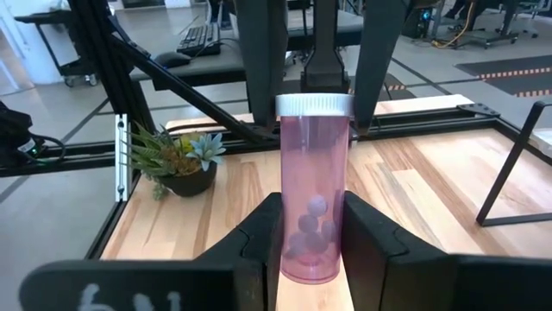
> Set the gripper width for the pink medicine bottle near (x=315, y=194): how wide is it?
0.8 inches
> What's the biggest dimension of the pink medicine bottle near (x=315, y=194)?
A. 4.9 inches B. 2.5 inches
B.
